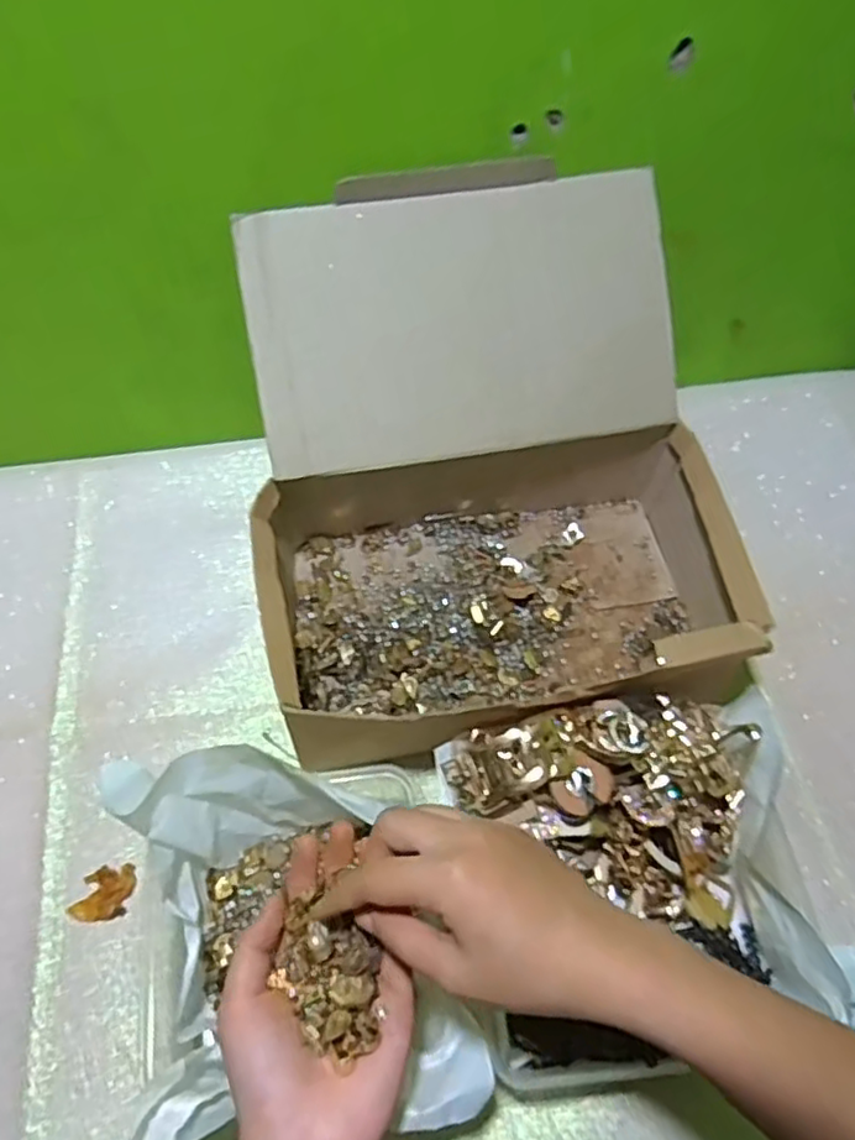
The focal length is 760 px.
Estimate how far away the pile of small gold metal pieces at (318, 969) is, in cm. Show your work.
Edges: (318, 894), (318, 1054)
Physical size ≈ 7.4 cm
Size in pixels = 1054 - 894 = 160 px
Depth = focal length · physical size / size in pixels = 760 · 7.4 / 160 = 35.1 cm
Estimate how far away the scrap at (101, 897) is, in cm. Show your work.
Edges: (67, 915), (134, 866)
Physical size ≈ 5.5 cm
Size in pixels = √((134 - 67)² + (915 - 866)²) = 83 px
Depth = focal length · physical size / size in pixels = 760 · 5.5 / 83 = 50.4 cm
